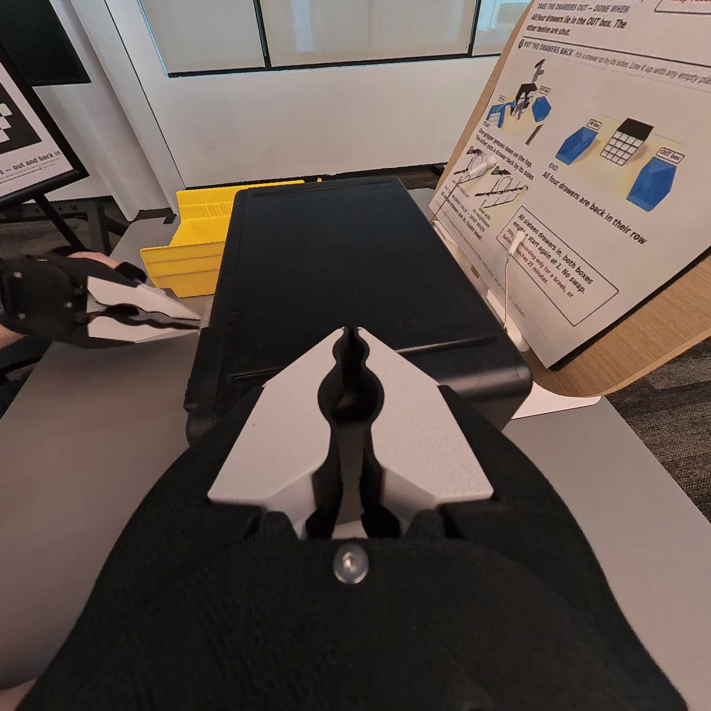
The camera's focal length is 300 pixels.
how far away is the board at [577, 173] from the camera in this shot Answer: ~225 mm
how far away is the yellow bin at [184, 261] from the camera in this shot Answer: ~468 mm
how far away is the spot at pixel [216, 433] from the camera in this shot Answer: ~79 mm
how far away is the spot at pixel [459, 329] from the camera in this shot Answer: ~157 mm
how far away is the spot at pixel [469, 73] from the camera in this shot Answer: ~2361 mm
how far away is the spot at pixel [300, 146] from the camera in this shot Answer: ~2513 mm
